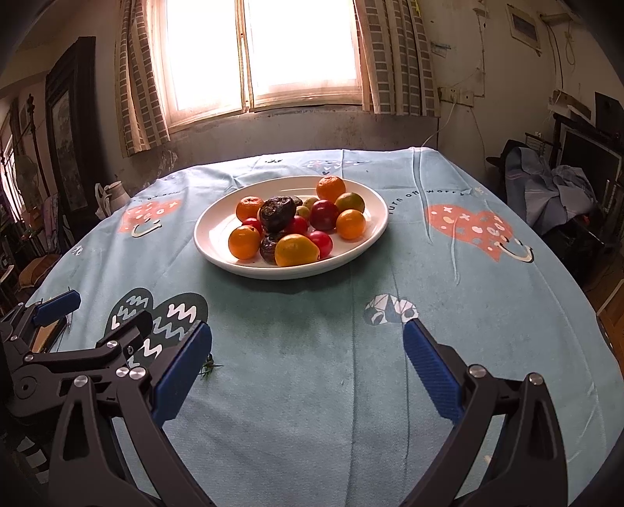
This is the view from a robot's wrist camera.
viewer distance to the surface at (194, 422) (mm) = 128
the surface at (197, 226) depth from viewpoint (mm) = 293
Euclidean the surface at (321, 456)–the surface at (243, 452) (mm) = 50
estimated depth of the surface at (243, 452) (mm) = 112
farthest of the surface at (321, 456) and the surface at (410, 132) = surface at (410, 132)
